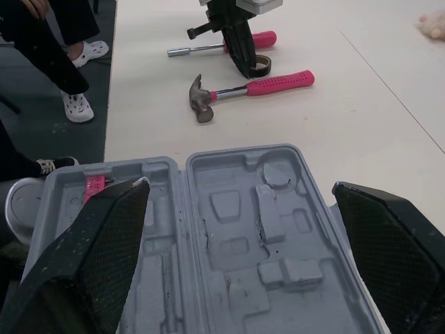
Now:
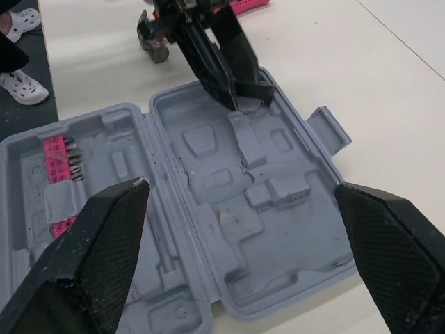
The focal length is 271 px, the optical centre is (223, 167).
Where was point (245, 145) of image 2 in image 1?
[267, 220]
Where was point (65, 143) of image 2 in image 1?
[105, 183]
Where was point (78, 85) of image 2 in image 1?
[127, 128]
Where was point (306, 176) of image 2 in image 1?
[321, 263]
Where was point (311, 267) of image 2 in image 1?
out of view
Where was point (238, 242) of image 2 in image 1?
[242, 317]
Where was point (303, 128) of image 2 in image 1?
[325, 213]
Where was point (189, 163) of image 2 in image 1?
[211, 225]
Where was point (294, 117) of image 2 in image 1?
[318, 200]
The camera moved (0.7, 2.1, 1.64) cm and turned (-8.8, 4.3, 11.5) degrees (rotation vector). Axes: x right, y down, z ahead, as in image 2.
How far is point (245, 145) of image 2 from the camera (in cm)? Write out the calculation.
In image 1: (267, 220)
Lens distortion: small
Without the rotation = (267, 220) rotated by (8.8, -4.3, -11.5) degrees = (251, 170)
Shift in y = 170 - 145 = 25 px
Pixels from centre = 170 - 167 = 3 px
Depth = (focal length * move down - pixels from centre * move ahead) / shift = (271 * 2.1 - 3 * 1.64) / 25 = (569.1 - 4.92) / 25 = 564.18 / 25 = 22.6 cm
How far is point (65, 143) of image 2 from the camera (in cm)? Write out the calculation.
In image 1: (105, 183)
Lens distortion: small
Without the rotation = (105, 183) rotated by (8.8, -4.3, -11.5) degrees = (82, 167)
Shift in y = 167 - 143 = 24 px
Pixels from centre = 167 - 167 = 0 px
Depth = (focal length * move down - pixels from centre * move ahead) / shift = (271 * 2.1 - 0 * 1.64) / 24 = (569.1 - 0) / 24 = 569.1 / 24 = 23.7 cm
